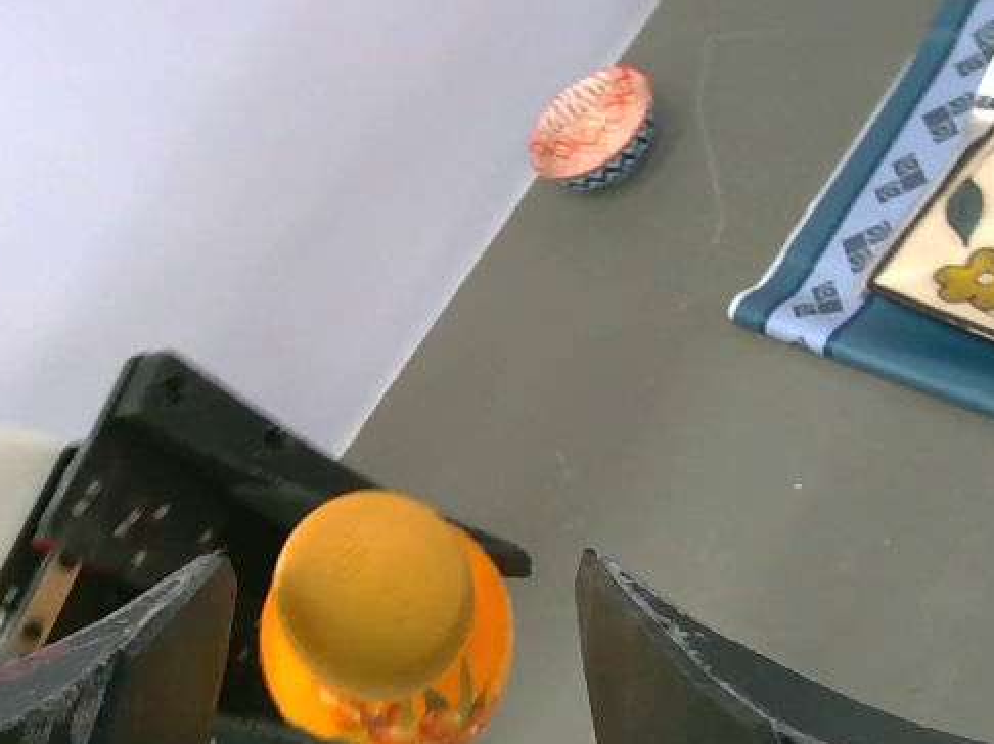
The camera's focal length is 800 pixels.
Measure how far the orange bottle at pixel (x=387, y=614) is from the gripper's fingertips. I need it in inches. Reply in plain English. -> Something like 0.4 inches.
